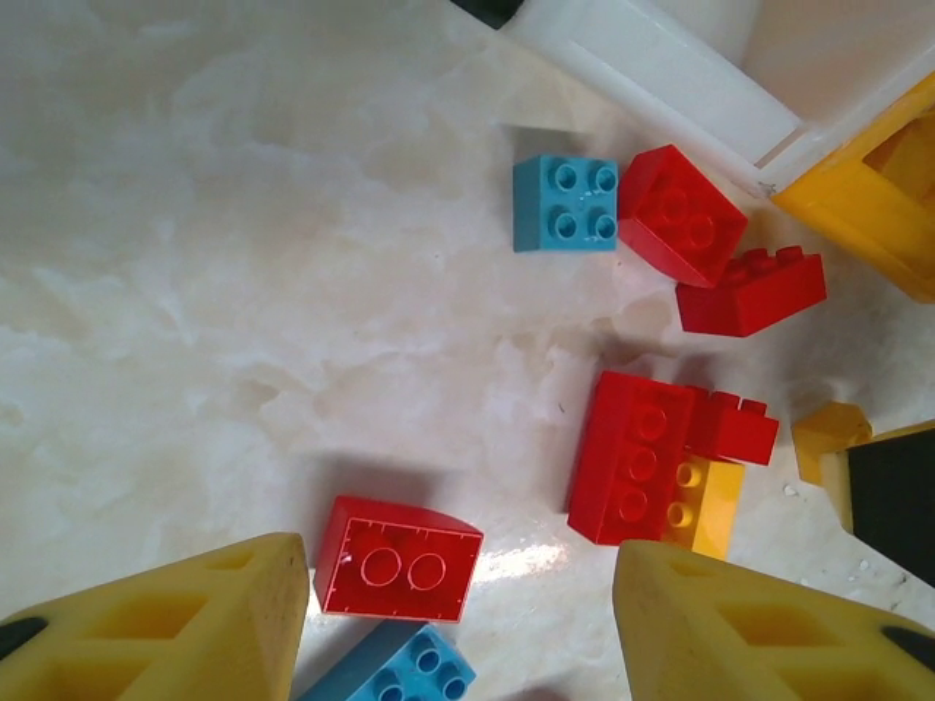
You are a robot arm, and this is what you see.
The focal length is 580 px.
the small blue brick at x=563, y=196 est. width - 3.6 cm
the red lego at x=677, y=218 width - 3.6 cm
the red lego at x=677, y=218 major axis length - 5.2 cm
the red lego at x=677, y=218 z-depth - 21.1 cm
